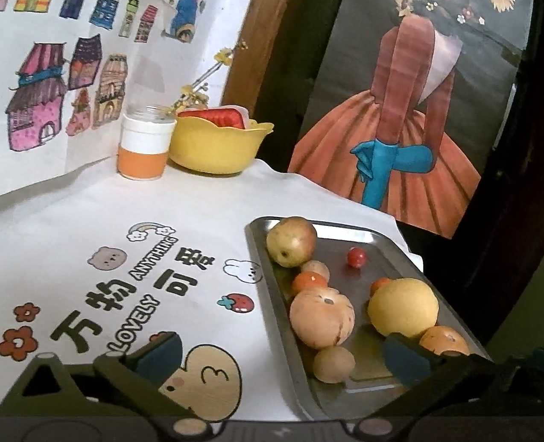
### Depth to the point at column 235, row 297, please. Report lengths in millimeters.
267 mm.

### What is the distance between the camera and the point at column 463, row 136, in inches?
32.6 in.

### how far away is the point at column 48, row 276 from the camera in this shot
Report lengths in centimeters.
21.3 cm.

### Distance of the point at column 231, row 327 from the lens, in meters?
0.231 m.

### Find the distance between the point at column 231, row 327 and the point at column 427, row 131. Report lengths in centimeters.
86.0 cm.

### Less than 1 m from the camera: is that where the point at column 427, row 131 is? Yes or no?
Yes.

